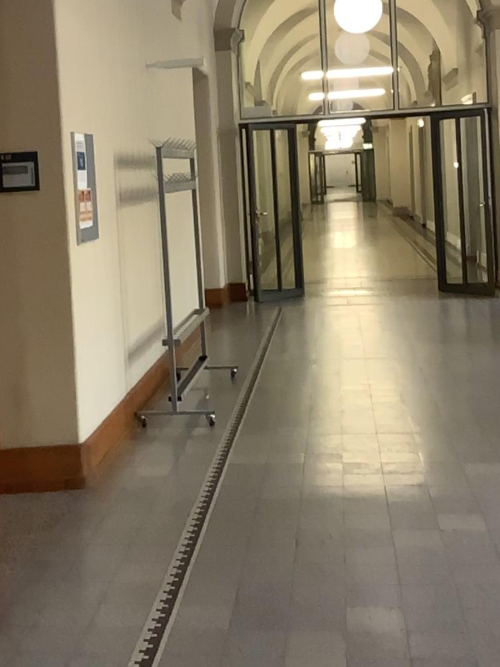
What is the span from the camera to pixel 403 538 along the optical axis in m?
4.53

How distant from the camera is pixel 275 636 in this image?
12.1 feet

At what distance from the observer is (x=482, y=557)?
4302 mm

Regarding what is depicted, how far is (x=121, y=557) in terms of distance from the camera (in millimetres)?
4448

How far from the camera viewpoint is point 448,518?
4731mm
